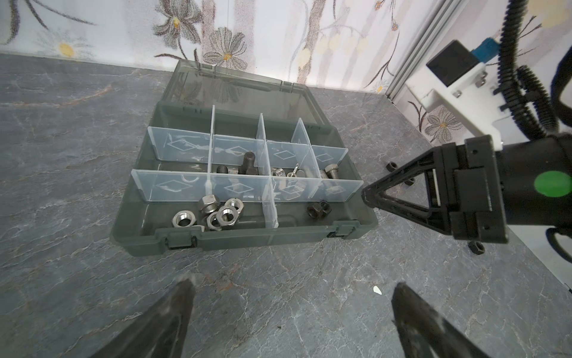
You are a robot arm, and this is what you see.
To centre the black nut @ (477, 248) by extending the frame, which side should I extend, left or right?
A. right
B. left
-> A
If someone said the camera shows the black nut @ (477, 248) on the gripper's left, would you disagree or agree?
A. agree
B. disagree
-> B
